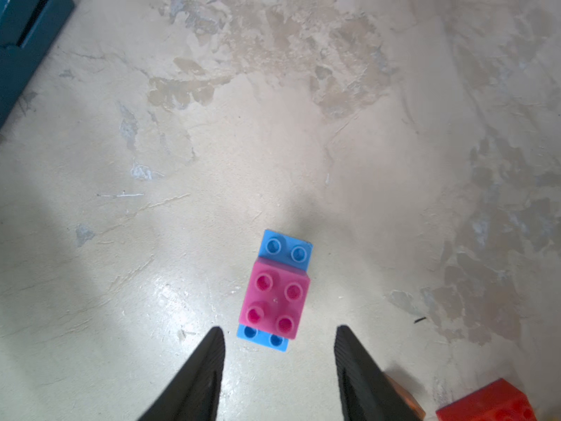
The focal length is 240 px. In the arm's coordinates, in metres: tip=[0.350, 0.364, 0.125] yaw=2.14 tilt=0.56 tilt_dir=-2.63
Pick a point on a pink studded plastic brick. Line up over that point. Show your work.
Pink studded plastic brick: pixel (272, 307)
Going straight down, the gripper lands at: (278, 316)
Offset right in the picture: about -0.004 m
Offset up in the picture: about 0.004 m
Picture right, in the arm's axes = (cos(yaw), sin(yaw)) = (cos(2.14), sin(2.14)) = (-0.539, 0.842)
Picture up, in the arm's axes = (-sin(yaw), cos(yaw)) = (-0.842, -0.539)
Move = offset right * picture right + offset up * picture up = -0.004 * (-0.539, 0.842) + 0.004 * (-0.842, -0.539) = (-0.001, -0.006) m
Target = tip + move = (0.350, 0.364) + (-0.001, -0.006) = (0.349, 0.358) m
Distance to move = sqrt((-0.001)^2 + (-0.006)^2) = 0.006 m
Already lined up (within 0.02 m)? 0.006 < 0.02, so yes
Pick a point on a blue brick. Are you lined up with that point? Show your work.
Blue brick: pixel (284, 249)
Going straight down, the gripper lands at: (278, 316)
Offset right in the picture: about 0.004 m
Offset up in the picture: about 0.032 m
Picture right, in the arm's axes = (cos(yaw), sin(yaw)) = (cos(2.14), sin(2.14)) = (-0.539, 0.842)
Picture up, in the arm's axes = (-sin(yaw), cos(yaw)) = (-0.842, -0.539)
Move = offset right * picture right + offset up * picture up = 0.004 * (-0.539, 0.842) + 0.032 * (-0.842, -0.539) = (-0.029, -0.014) m
Target = tip + move = (0.350, 0.364) + (-0.029, -0.014) = (0.321, 0.350) m
Distance to move = sqrt((-0.029)^2 + (-0.014)^2) = 0.032 m
Lined up (within 0.02 m)? 0.032 >= 0.02, so no
